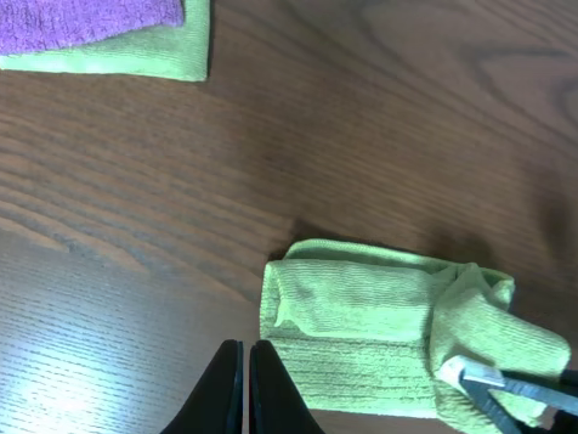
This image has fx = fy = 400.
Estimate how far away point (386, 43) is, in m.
0.322
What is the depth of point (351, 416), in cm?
30.5
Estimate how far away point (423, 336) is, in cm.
28.8
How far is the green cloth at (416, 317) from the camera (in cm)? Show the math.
Physical span ≈ 12.1 cm
Opposite edges: (400, 415), (427, 257)
Span in the image = √((427 - 400)² + (415 - 257)²) = 160 px
Distance = focal length × physical span / span in the image = 400 × 12.1 / 160 = 30.2 cm
